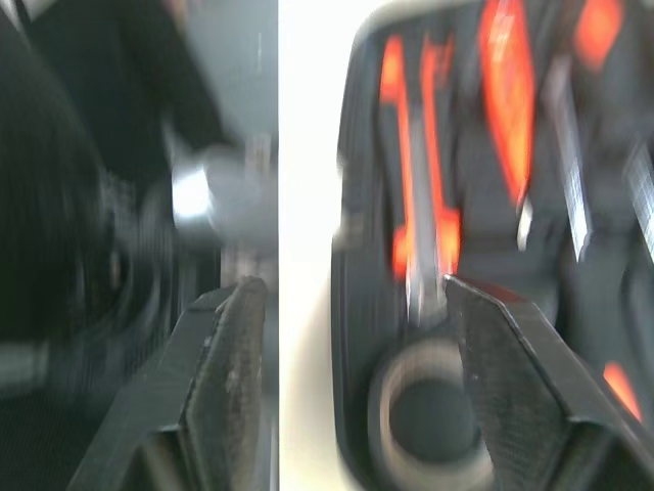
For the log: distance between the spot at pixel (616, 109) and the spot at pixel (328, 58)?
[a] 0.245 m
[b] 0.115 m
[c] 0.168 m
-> [c]
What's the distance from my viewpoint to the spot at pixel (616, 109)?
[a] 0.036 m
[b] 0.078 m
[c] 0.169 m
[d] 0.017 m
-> [c]
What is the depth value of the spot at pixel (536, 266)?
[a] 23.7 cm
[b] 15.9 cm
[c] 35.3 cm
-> [b]
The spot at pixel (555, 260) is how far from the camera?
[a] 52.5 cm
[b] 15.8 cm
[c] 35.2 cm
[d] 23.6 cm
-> [b]
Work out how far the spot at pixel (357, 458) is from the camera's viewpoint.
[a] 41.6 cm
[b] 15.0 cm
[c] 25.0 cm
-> [b]
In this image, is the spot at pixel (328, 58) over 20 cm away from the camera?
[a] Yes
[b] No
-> [a]
